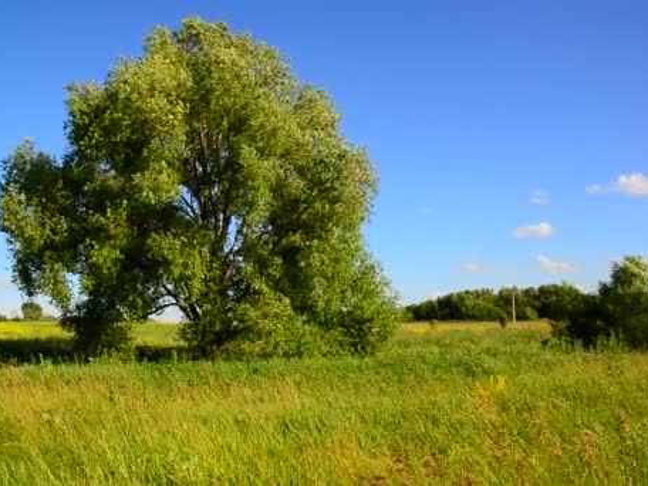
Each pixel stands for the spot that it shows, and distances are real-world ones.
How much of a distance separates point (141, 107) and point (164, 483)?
16.6m

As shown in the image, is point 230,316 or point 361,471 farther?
point 230,316

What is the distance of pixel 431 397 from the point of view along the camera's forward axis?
10272mm

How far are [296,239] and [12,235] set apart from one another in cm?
875

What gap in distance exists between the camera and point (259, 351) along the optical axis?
22.4 m

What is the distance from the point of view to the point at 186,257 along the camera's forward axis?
69.1 ft

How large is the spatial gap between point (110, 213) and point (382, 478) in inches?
692

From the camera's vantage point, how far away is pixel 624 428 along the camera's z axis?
623 cm

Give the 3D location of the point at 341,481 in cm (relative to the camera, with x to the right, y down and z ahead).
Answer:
(14, 187, 564)

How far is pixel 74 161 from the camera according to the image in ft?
75.2

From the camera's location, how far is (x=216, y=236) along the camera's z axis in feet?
77.8

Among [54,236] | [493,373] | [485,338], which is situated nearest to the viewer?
[493,373]

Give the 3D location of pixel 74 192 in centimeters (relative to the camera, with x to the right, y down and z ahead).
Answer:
(-816, -165, 2304)

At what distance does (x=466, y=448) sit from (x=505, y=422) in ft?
5.21

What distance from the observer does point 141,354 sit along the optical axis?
25.9 metres

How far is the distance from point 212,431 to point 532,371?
9.32 metres

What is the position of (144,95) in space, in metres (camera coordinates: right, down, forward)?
(-5.37, -4.39, 21.13)

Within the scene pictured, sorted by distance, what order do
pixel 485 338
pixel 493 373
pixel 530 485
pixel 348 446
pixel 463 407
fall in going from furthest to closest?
1. pixel 485 338
2. pixel 493 373
3. pixel 463 407
4. pixel 348 446
5. pixel 530 485

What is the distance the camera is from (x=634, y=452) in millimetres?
5952

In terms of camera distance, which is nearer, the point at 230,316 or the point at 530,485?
the point at 530,485

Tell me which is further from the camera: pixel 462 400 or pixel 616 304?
pixel 616 304

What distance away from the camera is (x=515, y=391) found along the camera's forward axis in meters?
10.2

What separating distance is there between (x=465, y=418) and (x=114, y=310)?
17.9 metres
